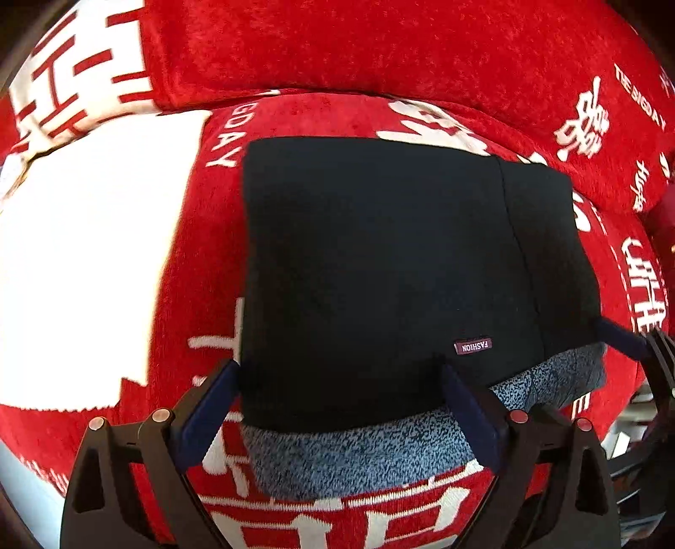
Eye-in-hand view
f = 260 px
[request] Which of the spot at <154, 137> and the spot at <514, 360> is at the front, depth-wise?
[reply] The spot at <514, 360>.
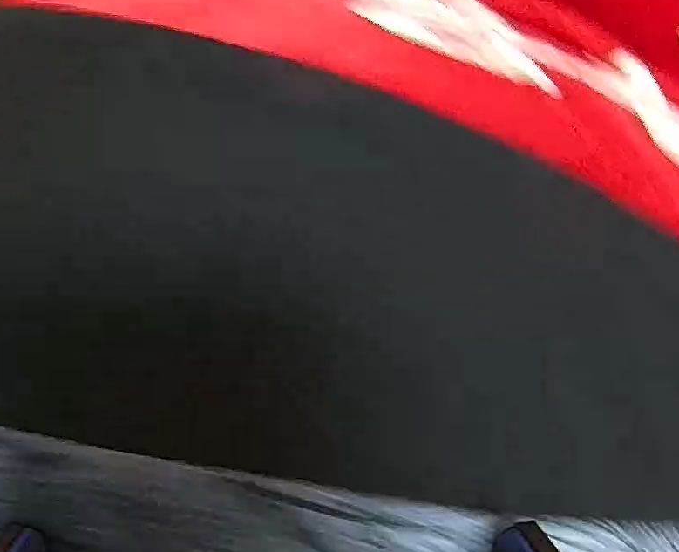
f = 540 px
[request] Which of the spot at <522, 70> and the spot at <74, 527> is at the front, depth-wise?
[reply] The spot at <74, 527>.
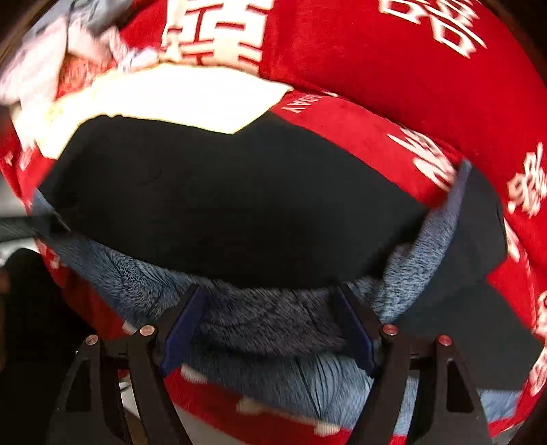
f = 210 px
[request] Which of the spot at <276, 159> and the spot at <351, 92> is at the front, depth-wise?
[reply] The spot at <276, 159>.
